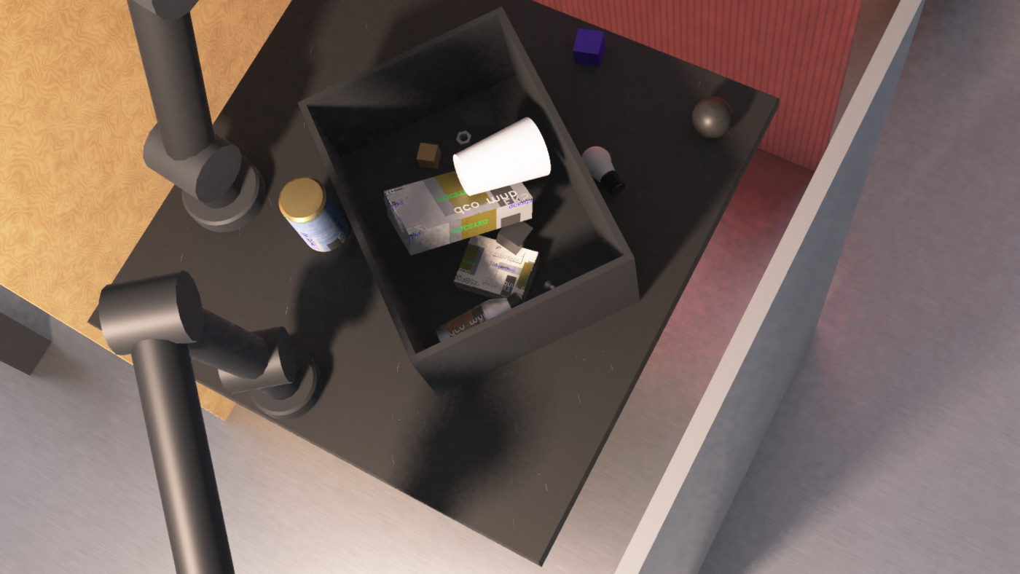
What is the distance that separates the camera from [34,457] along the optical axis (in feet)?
8.884

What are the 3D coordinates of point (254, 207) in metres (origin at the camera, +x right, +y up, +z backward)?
(-0.365, 0.113, -1.758)

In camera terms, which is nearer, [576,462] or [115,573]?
[576,462]

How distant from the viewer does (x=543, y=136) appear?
5.746 ft

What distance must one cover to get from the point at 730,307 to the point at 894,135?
1.735 feet

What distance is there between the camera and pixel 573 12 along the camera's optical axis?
256.1cm

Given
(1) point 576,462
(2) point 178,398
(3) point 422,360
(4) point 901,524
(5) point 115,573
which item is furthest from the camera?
(5) point 115,573

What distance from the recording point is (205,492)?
4.040 feet

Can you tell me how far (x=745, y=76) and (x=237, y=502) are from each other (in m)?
1.374

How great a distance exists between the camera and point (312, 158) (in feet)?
5.888

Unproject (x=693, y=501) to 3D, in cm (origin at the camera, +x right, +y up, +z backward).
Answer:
(21.4, -25.1, -143.7)

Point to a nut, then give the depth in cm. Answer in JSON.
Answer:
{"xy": [464, 135], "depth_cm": 176.4}

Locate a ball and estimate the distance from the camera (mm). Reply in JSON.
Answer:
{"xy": [712, 117], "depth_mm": 1669}

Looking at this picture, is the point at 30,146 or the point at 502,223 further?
the point at 30,146

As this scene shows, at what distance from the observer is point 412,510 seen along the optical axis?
2.553 metres

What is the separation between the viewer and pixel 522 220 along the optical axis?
5.383 ft

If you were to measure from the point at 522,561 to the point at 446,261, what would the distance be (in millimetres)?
985

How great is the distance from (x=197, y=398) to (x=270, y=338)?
0.293 metres

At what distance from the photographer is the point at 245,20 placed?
6.840 ft
